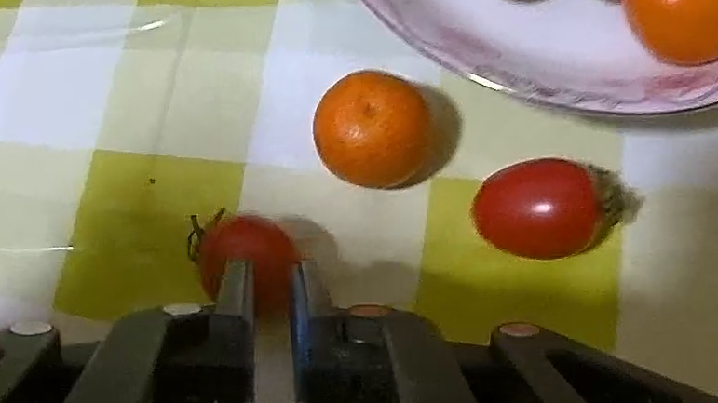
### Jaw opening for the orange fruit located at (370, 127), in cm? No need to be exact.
roughly 3 cm

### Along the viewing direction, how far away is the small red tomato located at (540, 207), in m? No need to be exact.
0.16 m from the camera.

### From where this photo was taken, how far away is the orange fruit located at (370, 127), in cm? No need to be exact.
Somewhere near 18 cm.

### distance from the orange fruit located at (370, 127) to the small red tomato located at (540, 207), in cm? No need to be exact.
Approximately 5 cm.

